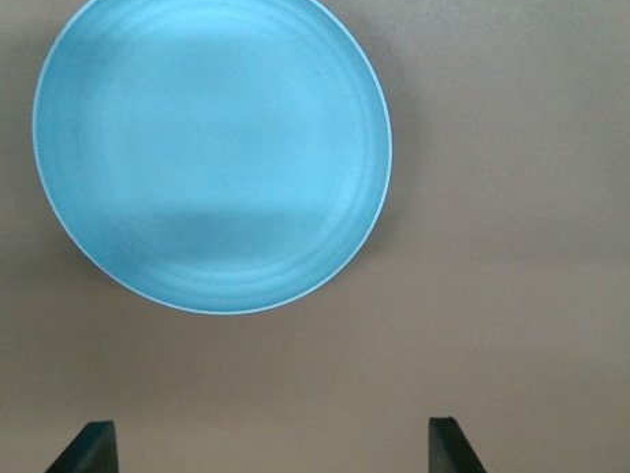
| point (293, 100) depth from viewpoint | 30.3 cm |
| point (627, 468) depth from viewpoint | 41.1 cm |
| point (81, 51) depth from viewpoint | 28.4 cm |
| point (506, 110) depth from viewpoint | 30.7 cm |
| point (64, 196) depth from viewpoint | 30.9 cm |
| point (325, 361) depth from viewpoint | 37.3 cm |
